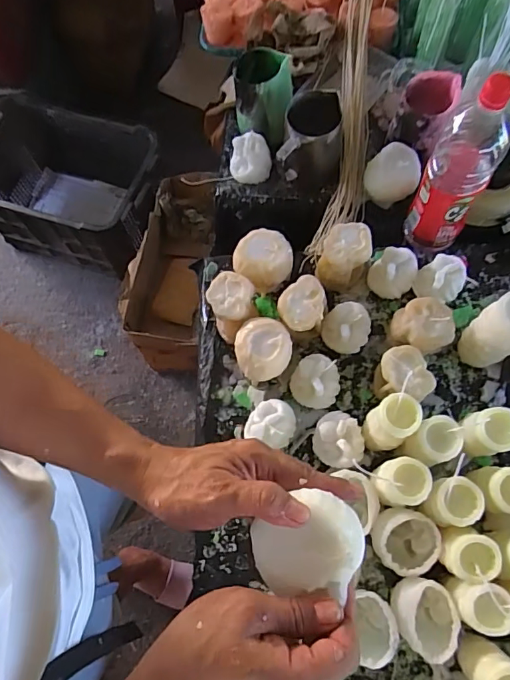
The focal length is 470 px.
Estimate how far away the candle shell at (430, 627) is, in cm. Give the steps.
Opposite edges: (413, 577), (443, 665)
Actual span ~ 10.6 cm
Apparent span = sqrt((443 - 413)**2 + (665 - 577)**2) = 93 px
Distance = focal length * actual span / apparent span = 470 * 10.6 / 93 = 53.6 cm
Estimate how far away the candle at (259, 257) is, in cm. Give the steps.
Opposite edges: (262, 228), (262, 293)
Actual span ~ 9.3 cm
Apparent span = 293 - 228 = 65 px
Distance = focal length * actual span / apparent span = 470 * 9.3 / 65 = 67.2 cm
